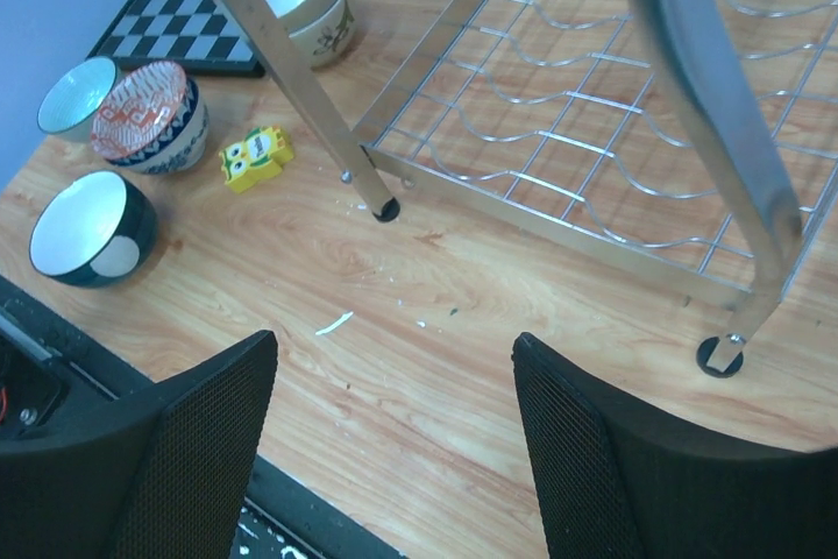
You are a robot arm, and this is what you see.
(1) From end to end, how long is the yellow owl block, in cm?
Solution: Approx. 7.1 cm
(2) what is distance between the yellow owl block at (258,156) and the bowl at (93,235)
Report lengths in cm.
Solution: Approx. 16.7 cm
(3) How far is the rack at (673,168) from where the picture was taken, in cm?
Solution: Approx. 35.3 cm
(4) depth of the yellow owl block
Report lengths in cm.
Solution: Approx. 47.7 cm
(5) How far does the bowl at (93,235) lie from the point of view of this shot, in cm?
Solution: Approx. 45.7 cm
